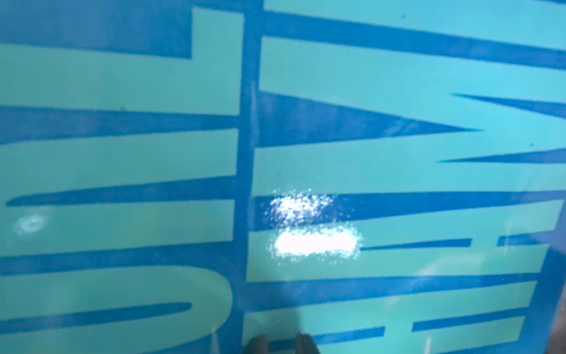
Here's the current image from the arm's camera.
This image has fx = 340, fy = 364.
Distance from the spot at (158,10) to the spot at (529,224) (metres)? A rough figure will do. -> about 0.12 metres
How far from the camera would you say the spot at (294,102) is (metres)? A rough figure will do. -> about 0.07 metres
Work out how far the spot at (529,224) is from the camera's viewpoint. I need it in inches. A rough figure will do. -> about 4 inches
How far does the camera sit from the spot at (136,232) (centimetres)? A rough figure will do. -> about 8 centimetres
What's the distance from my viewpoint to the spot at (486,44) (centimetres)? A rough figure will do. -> about 8 centimetres
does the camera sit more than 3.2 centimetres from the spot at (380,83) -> yes
